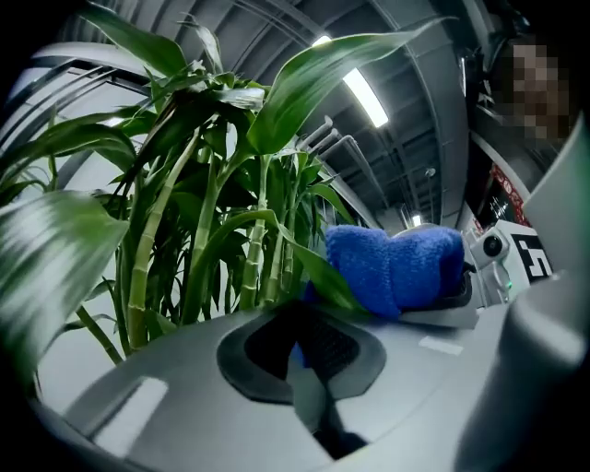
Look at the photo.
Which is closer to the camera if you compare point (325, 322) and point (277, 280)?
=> Point (325, 322).
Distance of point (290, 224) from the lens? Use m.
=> Roughly 0.258 meters.
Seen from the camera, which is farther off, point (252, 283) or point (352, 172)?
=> Point (352, 172).
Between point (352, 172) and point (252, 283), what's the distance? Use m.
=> Roughly 2.633 meters.
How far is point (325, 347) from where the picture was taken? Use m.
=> Roughly 0.073 meters.
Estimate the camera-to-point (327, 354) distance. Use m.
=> Roughly 0.071 meters.
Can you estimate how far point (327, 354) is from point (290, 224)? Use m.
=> Roughly 0.211 meters.
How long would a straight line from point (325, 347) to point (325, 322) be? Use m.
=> Roughly 0.019 meters.
